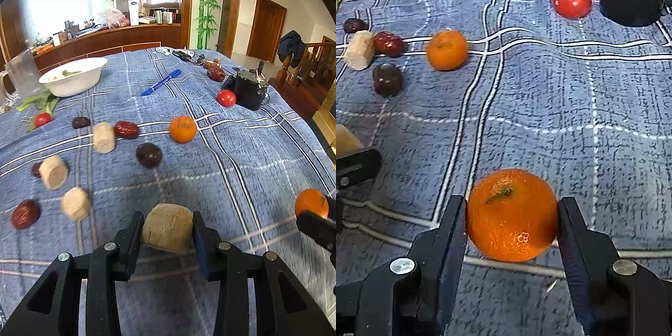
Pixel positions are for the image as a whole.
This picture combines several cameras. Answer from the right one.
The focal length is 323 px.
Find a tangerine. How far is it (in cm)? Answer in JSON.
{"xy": [513, 214], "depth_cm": 10.5}
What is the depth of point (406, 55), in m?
0.271
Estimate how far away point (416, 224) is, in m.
0.169
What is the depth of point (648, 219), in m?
0.144
